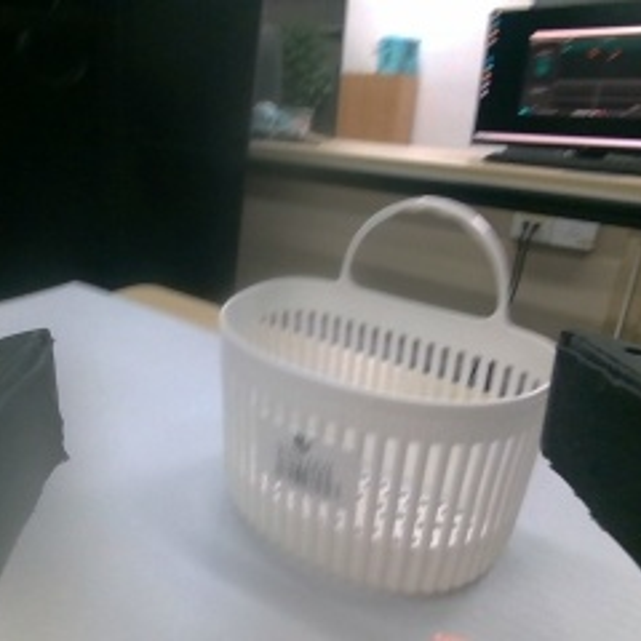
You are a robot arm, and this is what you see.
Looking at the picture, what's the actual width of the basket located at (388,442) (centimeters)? Best guess: 16.4 cm.
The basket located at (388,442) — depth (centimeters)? Somewhere near 21.9 cm.
